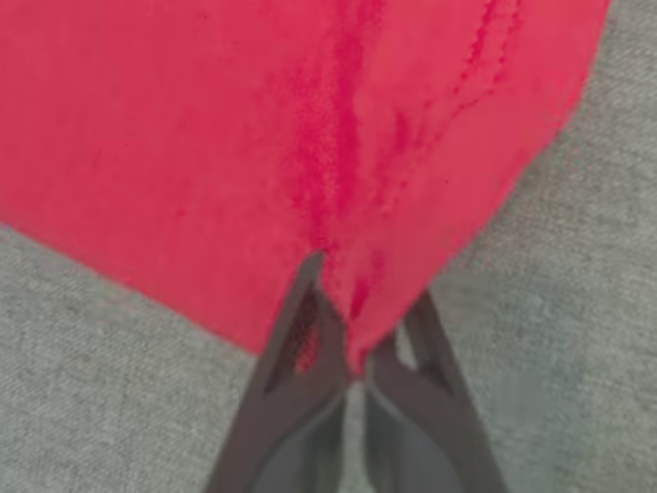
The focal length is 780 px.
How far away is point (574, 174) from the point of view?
12.4 centimetres

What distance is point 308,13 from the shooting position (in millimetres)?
130

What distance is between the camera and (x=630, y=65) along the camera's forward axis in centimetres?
12.3

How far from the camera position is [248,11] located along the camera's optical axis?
5.21 inches

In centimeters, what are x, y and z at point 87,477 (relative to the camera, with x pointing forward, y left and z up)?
(14.5, 4.4, -4.2)

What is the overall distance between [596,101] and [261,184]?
0.185 ft

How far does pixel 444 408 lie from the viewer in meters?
0.08

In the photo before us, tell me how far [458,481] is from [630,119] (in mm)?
77

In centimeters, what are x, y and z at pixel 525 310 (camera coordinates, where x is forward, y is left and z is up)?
(12.5, -3.1, -1.0)

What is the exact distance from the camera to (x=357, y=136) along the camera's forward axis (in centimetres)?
12.4

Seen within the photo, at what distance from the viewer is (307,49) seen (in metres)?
0.13

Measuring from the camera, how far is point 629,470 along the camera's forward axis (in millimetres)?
120

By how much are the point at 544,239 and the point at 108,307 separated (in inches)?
3.13

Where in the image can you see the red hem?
(433, 166)

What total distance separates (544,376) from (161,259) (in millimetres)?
67
